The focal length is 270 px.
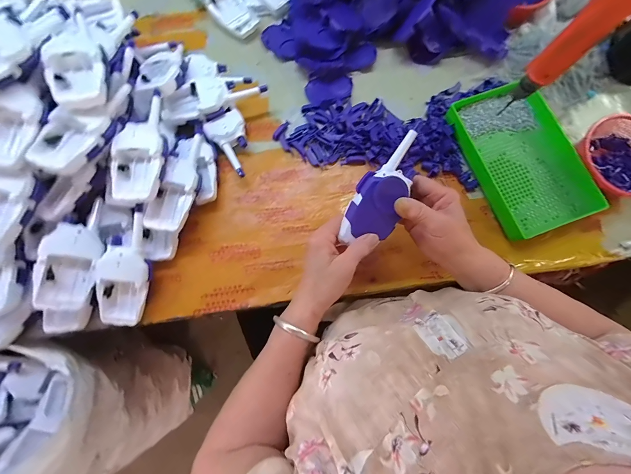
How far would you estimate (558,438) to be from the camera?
0.550 ft

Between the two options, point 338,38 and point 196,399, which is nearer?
point 338,38

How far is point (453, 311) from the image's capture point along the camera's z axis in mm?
289

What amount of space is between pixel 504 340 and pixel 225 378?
104.6 centimetres

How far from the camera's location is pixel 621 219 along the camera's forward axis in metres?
0.44

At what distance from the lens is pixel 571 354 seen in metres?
0.22

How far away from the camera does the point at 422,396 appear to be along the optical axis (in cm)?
20.3

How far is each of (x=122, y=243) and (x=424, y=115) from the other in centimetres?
52.3

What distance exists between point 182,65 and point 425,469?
0.59 meters

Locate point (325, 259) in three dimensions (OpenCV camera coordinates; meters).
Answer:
(0.012, 0.026, 0.318)

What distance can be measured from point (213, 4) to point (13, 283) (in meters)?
0.55

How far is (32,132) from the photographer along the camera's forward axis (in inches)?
13.10

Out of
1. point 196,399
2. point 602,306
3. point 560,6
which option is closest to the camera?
point 560,6

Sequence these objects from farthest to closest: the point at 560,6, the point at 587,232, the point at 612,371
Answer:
the point at 560,6 → the point at 587,232 → the point at 612,371

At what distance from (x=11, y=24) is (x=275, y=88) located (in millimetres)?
349

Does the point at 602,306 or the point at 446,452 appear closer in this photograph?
the point at 446,452

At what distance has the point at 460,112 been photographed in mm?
466

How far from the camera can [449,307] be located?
0.976 feet

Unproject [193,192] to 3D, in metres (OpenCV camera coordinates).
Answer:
(-0.178, -0.065, 0.398)

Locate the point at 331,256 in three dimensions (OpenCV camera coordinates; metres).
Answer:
(0.020, 0.024, 0.331)

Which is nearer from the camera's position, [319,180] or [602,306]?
[319,180]

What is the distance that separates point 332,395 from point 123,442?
603 millimetres

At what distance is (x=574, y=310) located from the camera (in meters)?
0.34
